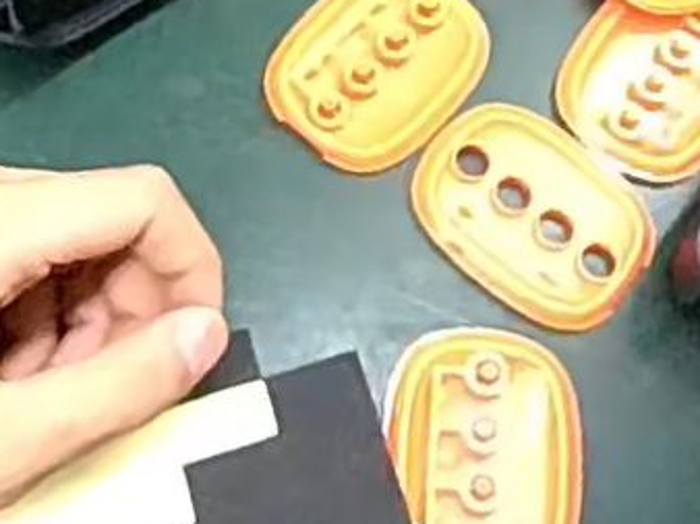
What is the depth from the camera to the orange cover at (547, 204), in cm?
33.5
